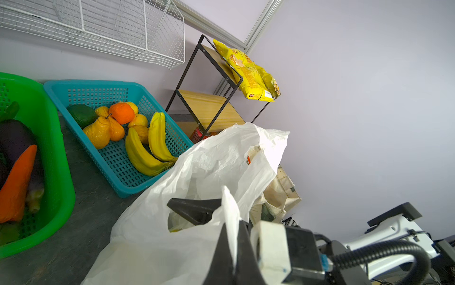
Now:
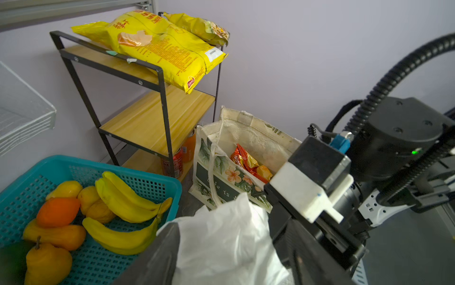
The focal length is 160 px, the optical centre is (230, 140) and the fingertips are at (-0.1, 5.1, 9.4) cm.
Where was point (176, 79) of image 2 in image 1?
[245, 88]
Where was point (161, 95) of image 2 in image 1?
[232, 91]
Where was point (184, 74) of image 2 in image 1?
[250, 89]
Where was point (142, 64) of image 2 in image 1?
[235, 71]
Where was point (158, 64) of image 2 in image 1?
[242, 76]
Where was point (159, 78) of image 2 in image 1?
[238, 83]
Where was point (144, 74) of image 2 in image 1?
[231, 77]
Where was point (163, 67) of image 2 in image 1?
[244, 79]
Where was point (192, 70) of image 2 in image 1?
[255, 91]
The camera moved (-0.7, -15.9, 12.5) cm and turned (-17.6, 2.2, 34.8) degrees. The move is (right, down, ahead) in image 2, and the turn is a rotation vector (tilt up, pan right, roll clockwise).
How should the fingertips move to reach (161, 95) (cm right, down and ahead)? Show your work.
In image 1: (232, 91)
Lens distortion: small
Corrected for the turn = (232, 91) rotated by (17.6, -2.2, -34.8) degrees = (177, 44)
Shift in y = 44 - 95 = -51 px
Pixels from centre = 44 - 140 = -96 px
Depth = (focal length × move down - pixels from centre × move ahead) / shift = (160 × (-15.9) - (-96) × 12.5) / (-51) = (-2544 - (-1200)) / (-51) = -1344 / (-51) = 26.4 cm
Right of the camera ≈ -11.3 cm
Down from the camera ≈ -6.9 cm
Offset = (right, down, depth) - fingertips = (-11.3, -6.9, 26.4) - (-0.1, 5.1, 9.4) = (-11.2, -12.0, 17.0) cm
Between the fingers? no
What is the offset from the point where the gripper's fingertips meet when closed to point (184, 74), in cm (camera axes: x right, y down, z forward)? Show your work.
In image 1: (250, 89)
Lens distortion: small
Corrected for the turn = (250, 89) rotated by (17.6, -2.2, -34.8) degrees = (193, 29)
Shift in y = 29 - 74 = -45 px
Pixels from centre = 29 - 140 = -111 px
Depth = (focal length × move down - pixels from centre × move ahead) / shift = (160 × (-15.9) - (-111) × 12.5) / (-45) = (-2544 - (-1387.5)) / (-45) = -1156.5 / (-45) = 25.7 cm
Right of the camera ≈ -7.3 cm
Down from the camera ≈ -9.9 cm
Offset = (right, down, depth) - fingertips = (-7.3, -9.9, 25.7) - (-0.1, 5.1, 9.4) = (-7.2, -15.0, 16.3) cm
Between the fingers? no
